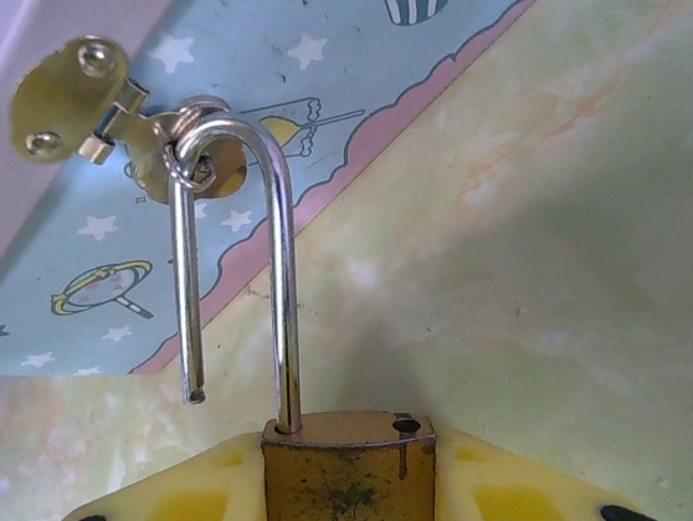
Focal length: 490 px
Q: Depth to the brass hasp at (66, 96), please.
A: 2.7in.
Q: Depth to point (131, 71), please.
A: 2.9in.
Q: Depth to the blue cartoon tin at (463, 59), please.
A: 4.1in.
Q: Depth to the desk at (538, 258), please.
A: 3.6in.
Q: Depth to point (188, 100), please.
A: 3.2in.
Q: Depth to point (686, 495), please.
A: 2.9in.
